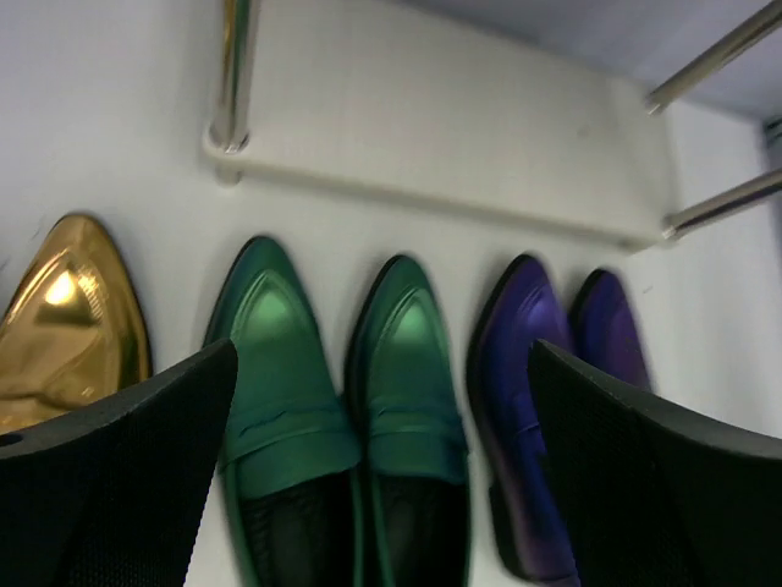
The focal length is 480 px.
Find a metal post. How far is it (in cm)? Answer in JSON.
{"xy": [229, 131], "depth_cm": 34.9}
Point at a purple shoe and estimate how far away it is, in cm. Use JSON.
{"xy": [522, 312], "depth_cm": 44.0}
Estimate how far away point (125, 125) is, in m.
0.41
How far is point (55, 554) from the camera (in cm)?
7.0
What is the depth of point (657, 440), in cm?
8.1
